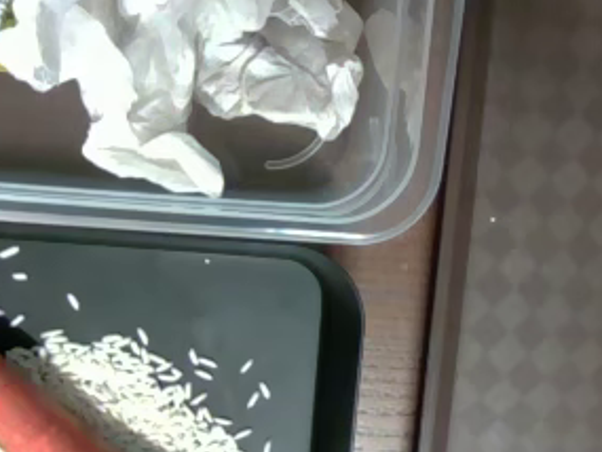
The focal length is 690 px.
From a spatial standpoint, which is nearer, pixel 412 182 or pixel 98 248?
pixel 412 182

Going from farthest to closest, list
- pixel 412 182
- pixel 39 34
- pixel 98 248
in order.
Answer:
pixel 98 248 → pixel 39 34 → pixel 412 182

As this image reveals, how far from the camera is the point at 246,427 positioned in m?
0.257

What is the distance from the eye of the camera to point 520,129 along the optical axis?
0.254 meters

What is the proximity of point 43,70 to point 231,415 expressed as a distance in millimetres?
133

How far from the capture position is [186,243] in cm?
25.1

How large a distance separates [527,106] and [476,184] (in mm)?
36

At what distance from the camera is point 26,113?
247 millimetres

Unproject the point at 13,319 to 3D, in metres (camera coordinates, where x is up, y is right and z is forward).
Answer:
(-0.033, -0.096, 0.250)

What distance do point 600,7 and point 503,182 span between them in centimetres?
7.7

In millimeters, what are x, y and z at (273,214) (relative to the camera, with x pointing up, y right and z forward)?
(3, -6, 162)

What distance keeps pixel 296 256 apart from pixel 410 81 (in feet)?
0.349

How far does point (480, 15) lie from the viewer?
0.819 ft

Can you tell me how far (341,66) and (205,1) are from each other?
0.039 m

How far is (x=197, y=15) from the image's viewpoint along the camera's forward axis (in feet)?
0.630

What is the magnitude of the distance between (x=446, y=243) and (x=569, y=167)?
57 millimetres

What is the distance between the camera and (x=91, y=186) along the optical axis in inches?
9.84

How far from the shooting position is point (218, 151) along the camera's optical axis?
0.822 ft

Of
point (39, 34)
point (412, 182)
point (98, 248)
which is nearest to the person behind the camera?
point (412, 182)

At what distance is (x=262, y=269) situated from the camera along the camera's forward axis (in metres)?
0.253

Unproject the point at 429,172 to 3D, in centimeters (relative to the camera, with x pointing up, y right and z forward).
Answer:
(1.2, 3.0, 15.7)

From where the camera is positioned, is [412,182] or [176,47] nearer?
[412,182]

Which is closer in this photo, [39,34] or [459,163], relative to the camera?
[39,34]
